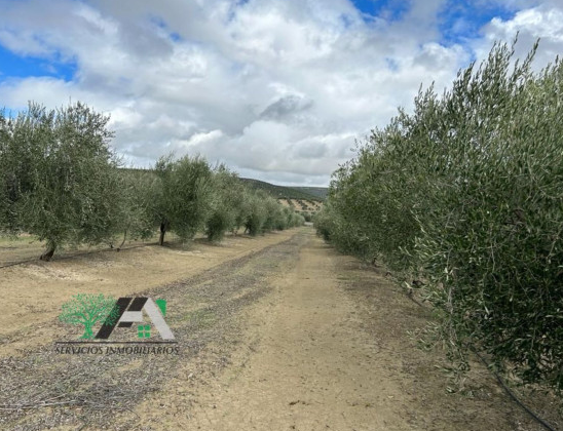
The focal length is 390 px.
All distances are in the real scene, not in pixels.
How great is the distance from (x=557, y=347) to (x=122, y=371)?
6514 millimetres

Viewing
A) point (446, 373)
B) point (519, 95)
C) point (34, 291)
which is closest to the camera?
point (446, 373)

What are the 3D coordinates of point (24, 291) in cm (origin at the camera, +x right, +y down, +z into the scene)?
(-848, 252, 1275)

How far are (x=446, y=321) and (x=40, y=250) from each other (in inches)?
1021

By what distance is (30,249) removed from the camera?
24.8m

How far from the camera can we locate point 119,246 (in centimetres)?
2692

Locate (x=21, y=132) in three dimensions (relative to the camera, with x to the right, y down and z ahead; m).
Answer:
(-11.01, -3.50, 16.30)

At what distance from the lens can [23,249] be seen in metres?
24.8

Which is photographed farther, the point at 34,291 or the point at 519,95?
the point at 34,291

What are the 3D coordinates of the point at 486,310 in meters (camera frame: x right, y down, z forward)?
(2.35, 1.09, 4.44)

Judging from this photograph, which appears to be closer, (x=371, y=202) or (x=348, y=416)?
(x=348, y=416)

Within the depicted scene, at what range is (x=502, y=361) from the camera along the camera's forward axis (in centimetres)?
503

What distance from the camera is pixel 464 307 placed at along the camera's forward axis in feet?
16.2

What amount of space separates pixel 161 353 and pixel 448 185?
626 cm

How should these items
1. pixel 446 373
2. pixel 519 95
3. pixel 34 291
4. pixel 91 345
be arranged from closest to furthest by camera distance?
1. pixel 446 373
2. pixel 519 95
3. pixel 91 345
4. pixel 34 291

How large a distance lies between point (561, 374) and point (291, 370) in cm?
452

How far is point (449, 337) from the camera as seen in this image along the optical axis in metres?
5.02

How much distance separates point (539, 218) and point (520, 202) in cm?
32

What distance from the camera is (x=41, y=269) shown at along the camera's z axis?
16236 mm

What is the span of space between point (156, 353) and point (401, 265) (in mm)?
7599

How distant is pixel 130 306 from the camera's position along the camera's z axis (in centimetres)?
1148

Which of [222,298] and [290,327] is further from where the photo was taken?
[222,298]

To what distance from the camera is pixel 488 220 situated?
15.6ft
